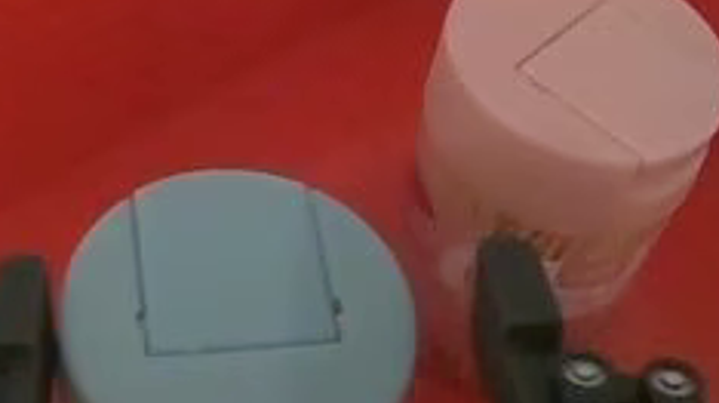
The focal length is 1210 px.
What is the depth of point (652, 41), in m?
0.21
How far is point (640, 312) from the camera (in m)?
0.26
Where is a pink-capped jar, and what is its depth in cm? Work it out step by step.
Location: (576, 96)
Endpoints: (422, 135), (676, 207)
Apparent size = √((676 - 422)² + (207 - 135)²) = 264 px
Real size ≈ 4.3 cm
Distance from the camera = focal length × real size / apparent size = 1210 × 4.3 / 264 = 19.7 cm
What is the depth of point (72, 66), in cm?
25.3
